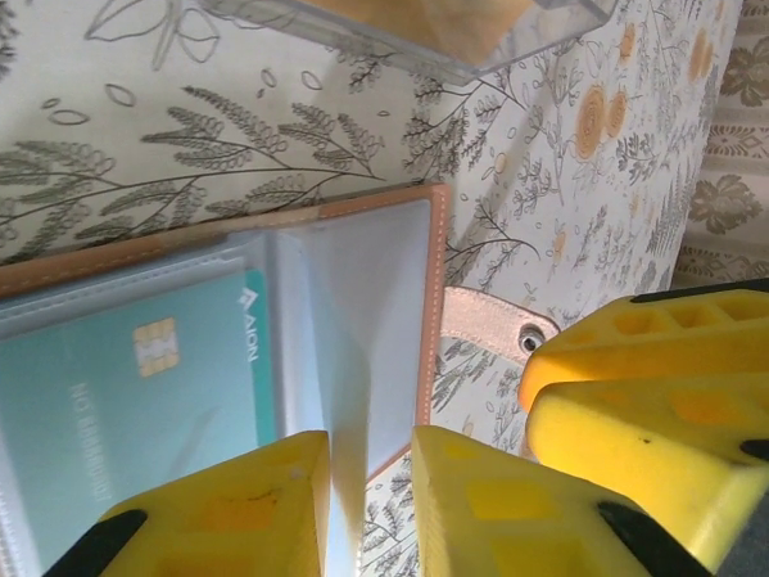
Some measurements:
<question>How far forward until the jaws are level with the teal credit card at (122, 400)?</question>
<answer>0.7 centimetres</answer>
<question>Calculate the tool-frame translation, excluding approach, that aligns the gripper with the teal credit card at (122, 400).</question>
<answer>left 4.9 centimetres and up 0.6 centimetres</answer>
